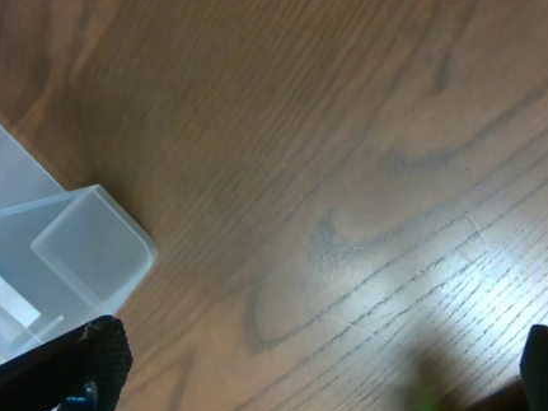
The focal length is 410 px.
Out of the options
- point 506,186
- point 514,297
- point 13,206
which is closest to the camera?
point 506,186

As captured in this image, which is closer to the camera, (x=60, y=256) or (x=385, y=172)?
(x=385, y=172)

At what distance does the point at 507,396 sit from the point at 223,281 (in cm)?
22.6

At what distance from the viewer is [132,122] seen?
28.0 cm

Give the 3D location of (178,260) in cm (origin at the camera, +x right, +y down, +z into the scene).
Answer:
(-6.7, 3.9, 30.6)

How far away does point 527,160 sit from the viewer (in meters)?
0.233

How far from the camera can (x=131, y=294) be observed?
0.325 m

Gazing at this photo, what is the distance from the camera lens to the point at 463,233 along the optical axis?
255 millimetres

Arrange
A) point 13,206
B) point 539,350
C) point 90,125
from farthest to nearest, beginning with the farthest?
point 13,206, point 90,125, point 539,350

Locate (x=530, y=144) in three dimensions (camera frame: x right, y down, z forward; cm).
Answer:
(15.3, -3.6, 22.9)

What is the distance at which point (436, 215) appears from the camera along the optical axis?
0.837 ft

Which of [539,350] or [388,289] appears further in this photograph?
[388,289]

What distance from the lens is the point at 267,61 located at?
0.816 ft

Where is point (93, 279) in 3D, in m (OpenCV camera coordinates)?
(-0.134, 0.055, 0.325)

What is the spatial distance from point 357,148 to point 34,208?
231 mm

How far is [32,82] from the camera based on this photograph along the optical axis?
0.938ft

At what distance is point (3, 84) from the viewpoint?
0.954 feet

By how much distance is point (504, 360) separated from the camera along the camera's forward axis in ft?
0.908

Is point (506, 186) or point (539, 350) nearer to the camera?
point (539, 350)

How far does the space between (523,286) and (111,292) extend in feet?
0.969

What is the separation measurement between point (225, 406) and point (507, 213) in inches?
10.37

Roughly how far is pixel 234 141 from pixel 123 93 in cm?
7.7

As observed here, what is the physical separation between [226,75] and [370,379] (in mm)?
239
